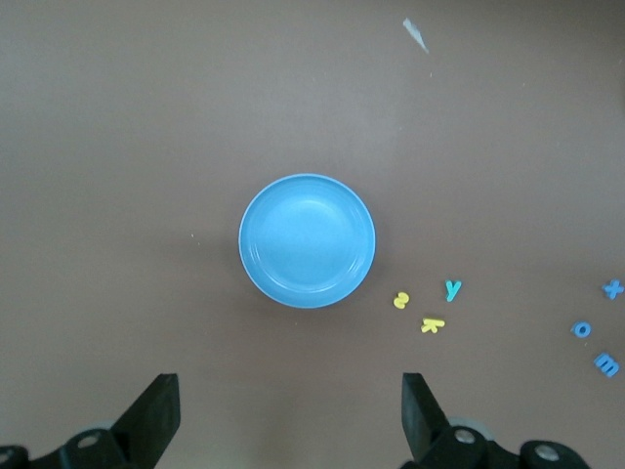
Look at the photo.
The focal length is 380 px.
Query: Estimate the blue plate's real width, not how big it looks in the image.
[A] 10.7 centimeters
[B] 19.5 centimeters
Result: [B]
